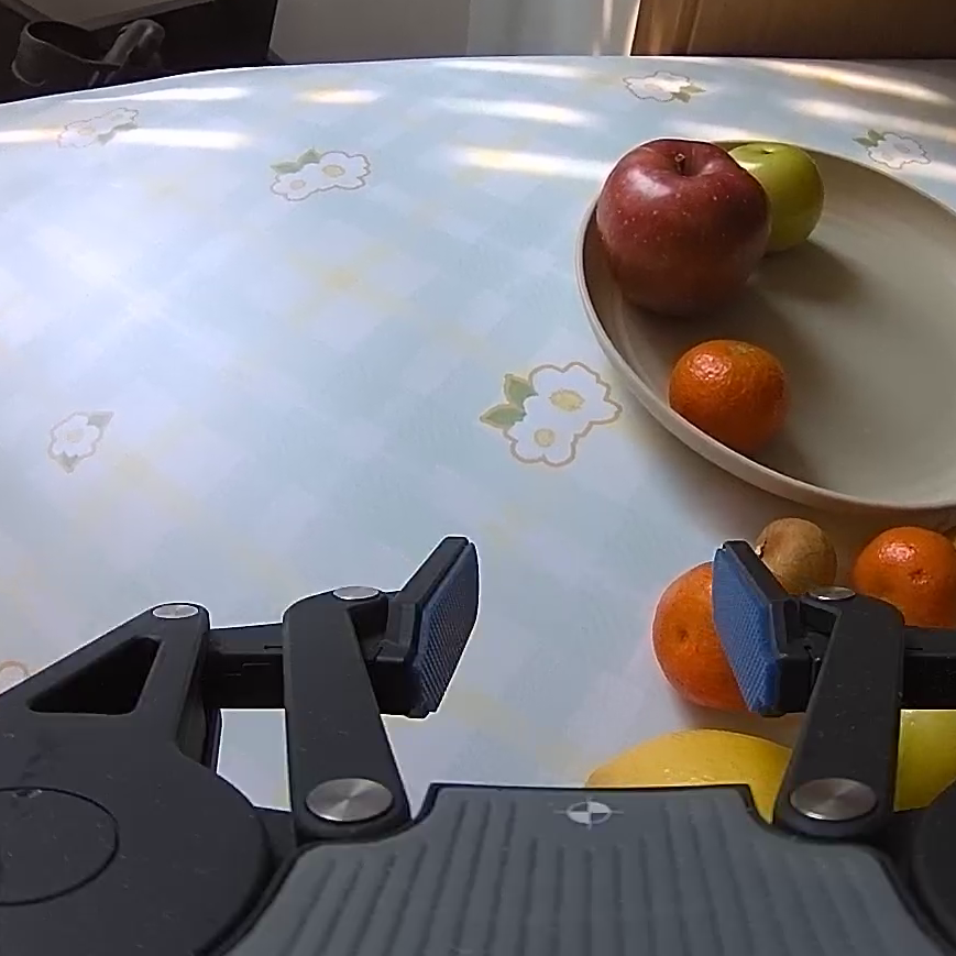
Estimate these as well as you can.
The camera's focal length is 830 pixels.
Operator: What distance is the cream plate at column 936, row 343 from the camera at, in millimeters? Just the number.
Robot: 323
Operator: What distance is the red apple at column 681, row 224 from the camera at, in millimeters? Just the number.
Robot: 265
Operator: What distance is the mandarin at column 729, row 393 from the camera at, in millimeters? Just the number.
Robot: 251
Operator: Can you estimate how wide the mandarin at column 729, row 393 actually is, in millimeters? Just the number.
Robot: 40
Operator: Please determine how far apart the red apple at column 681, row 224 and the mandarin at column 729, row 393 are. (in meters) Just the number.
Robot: 0.058
